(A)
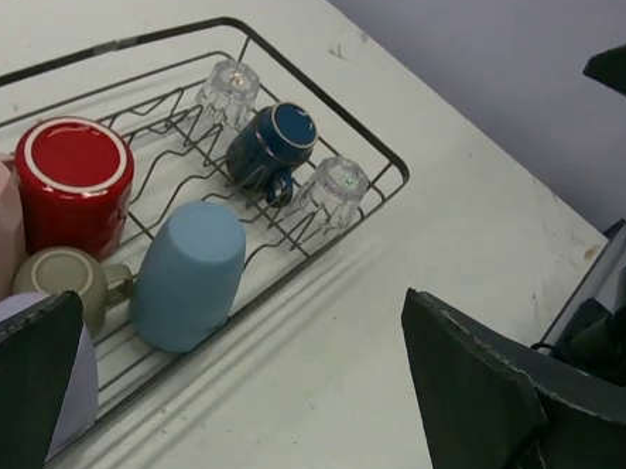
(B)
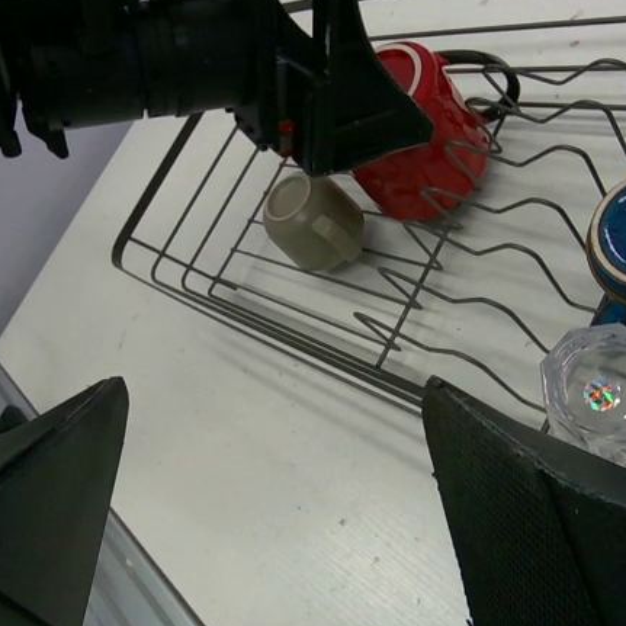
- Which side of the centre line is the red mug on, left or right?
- right
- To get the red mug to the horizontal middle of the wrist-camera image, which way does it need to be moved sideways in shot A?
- right
